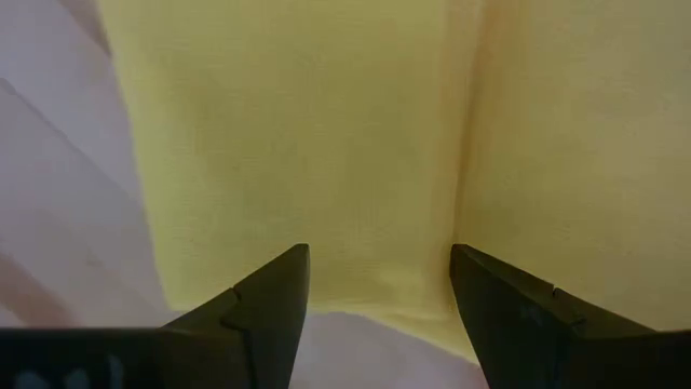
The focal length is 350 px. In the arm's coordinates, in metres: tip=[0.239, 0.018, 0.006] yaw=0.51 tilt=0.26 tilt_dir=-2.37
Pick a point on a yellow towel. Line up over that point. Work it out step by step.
Yellow towel: at (367, 216)
Where the gripper would land: (388, 230)
Gap right in the picture ≈ -0.008 m
Gap up in the picture ≈ 0.004 m
Picture right, in the arm's axes = (cos(yaw), sin(yaw)) = (cos(0.51), sin(0.51)) = (0.873, 0.488)
Picture up, in the arm's axes = (-sin(yaw), cos(yaw)) = (-0.488, 0.873)
Move = gap right × picture right + gap up × picture up = -0.008 × (0.873, 0.488) + 0.004 × (-0.488, 0.873) = (-0.009, 0.000) m
Goal = tip + move = (0.239, 0.018) + (-0.009, 0.000) = (0.230, 0.018) m
Distance to move = √((-0.009)² + 0.000²) = 0.009 m
Lined up to begin with (within 0.02 m)? 0.009 < 0.02, so yes
